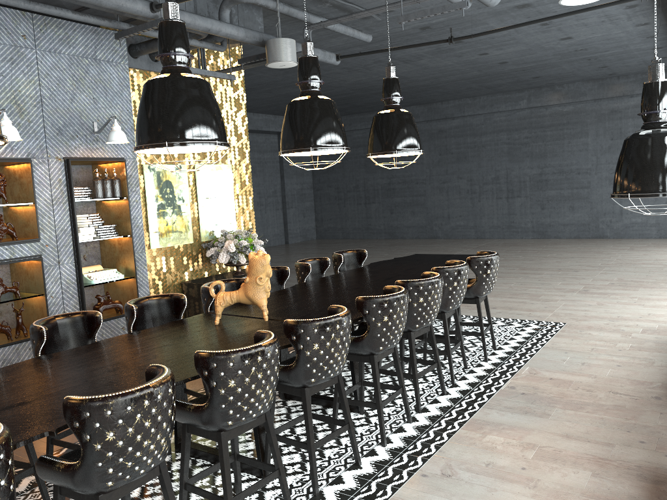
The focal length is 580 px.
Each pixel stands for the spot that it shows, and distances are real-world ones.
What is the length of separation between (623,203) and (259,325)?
1437 centimetres

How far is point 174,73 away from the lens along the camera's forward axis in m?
3.58

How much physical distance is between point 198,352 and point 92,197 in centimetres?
488

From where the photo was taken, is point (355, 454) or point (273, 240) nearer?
point (355, 454)

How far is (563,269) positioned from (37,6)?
9.86 metres

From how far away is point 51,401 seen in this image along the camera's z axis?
110 inches

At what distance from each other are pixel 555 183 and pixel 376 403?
14152 mm

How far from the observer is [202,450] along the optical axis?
409 centimetres

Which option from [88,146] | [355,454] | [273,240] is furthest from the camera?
[273,240]

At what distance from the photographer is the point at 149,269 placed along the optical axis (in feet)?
24.2

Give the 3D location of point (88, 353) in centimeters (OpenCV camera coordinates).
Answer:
(-155, 69, 366)

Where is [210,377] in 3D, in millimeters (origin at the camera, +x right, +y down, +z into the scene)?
(-612, 661, 2866)

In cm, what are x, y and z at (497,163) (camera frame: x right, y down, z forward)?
(496, -243, 1748)

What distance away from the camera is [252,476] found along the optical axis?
3.82m

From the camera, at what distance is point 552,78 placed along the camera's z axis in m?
14.9

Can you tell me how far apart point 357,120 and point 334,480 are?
56.3ft

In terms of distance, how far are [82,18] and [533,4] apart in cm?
622

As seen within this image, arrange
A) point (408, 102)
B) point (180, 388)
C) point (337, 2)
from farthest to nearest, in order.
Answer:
1. point (408, 102)
2. point (337, 2)
3. point (180, 388)

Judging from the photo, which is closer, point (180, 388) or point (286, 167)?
point (180, 388)

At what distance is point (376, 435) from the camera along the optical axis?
4328 millimetres

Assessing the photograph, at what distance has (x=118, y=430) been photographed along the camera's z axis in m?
2.32

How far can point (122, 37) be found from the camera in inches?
224

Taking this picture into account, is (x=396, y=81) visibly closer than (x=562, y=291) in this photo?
Yes
